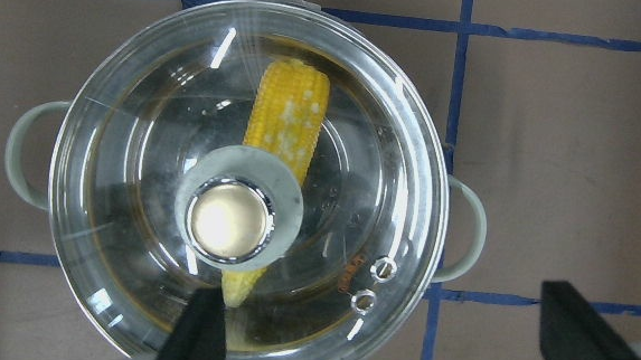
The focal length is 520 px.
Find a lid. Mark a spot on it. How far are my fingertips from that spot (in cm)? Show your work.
Where the fingertips would meet: at (378, 294), depth ≈ 16.0 cm
Lid: at (128, 208), depth ≈ 36.7 cm
Ahead = object depth - fingertip depth = 36.7 - 16.0 = 20.7 cm
Right of the fingertips ≈ -16.1 cm
Down from the fingertips ≈ 1.4 cm
Straight-line distance = √(ahead² + right² + down²) = √(20.7² + (-16.1)² + 1.4²) = 26.3 cm
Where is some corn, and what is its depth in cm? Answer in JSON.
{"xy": [291, 98], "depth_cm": 35.9}
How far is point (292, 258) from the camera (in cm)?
41.3
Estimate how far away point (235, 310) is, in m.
0.377
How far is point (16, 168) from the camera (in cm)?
32.7
